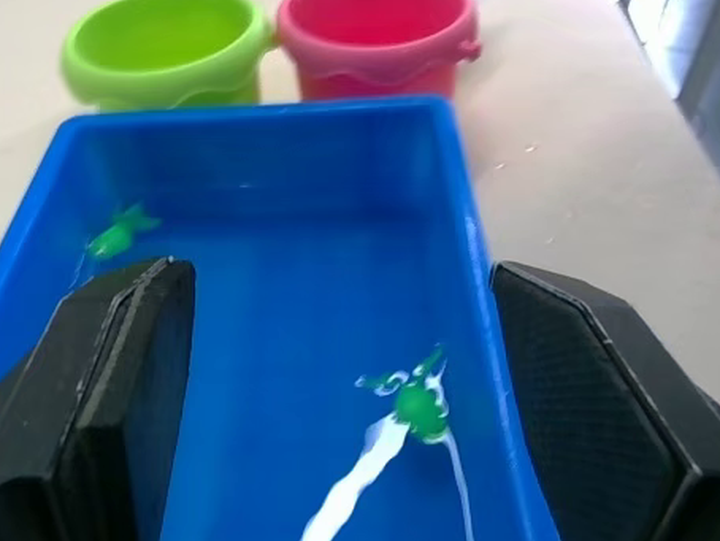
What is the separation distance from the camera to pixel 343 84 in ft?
1.10

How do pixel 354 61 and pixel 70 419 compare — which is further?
pixel 354 61

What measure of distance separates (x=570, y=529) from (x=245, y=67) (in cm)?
29.5

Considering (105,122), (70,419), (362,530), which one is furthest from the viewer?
(105,122)

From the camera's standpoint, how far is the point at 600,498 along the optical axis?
0.07 metres

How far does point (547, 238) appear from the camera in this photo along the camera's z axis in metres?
0.34

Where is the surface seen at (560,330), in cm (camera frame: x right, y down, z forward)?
(2.4, 0.7, 7.6)

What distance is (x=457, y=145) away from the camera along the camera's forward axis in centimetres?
28.9

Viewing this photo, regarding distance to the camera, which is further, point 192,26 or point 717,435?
point 192,26

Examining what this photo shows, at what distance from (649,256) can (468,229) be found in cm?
14.0

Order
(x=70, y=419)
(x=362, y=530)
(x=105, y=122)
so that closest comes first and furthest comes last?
(x=70, y=419) → (x=362, y=530) → (x=105, y=122)

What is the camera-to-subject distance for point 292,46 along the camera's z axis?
0.33 metres

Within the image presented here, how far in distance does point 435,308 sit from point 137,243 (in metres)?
0.16

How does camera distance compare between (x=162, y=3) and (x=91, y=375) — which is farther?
(x=162, y=3)

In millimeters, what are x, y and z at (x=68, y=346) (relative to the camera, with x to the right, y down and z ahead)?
(-30, 8, 63)

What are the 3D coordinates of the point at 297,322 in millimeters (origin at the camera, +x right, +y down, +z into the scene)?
(-30, 25, 296)

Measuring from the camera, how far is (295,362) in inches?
10.99

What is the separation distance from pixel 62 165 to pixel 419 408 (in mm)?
201

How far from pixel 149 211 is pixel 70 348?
0.29 meters

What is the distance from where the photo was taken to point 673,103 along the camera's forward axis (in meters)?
0.44

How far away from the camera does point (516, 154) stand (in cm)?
40.1

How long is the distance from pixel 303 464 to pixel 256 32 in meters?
0.22

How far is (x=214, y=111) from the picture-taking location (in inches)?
12.33
